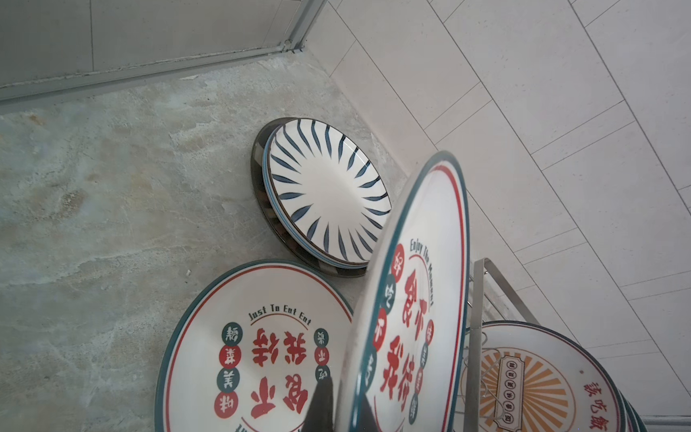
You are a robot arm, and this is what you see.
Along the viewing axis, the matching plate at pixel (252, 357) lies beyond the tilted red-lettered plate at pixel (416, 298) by 6.5 cm.
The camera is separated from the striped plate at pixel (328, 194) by 34.8 cm.
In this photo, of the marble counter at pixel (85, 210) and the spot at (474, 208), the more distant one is the spot at (474, 208).
